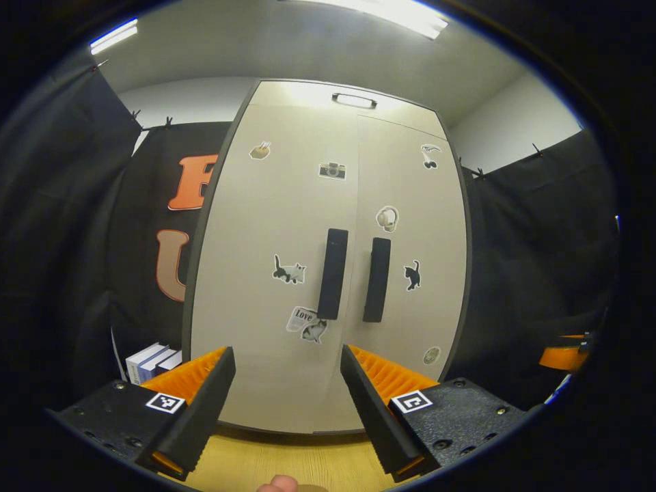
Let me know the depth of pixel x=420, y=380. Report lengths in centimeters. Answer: 9.0 centimetres.
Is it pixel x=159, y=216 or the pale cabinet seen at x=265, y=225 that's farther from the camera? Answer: Pixel x=159, y=216.
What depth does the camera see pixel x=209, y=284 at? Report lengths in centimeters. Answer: 30.5 centimetres.
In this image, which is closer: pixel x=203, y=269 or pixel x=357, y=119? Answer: Pixel x=203, y=269.
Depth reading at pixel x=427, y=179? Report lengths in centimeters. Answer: 40.7 centimetres.
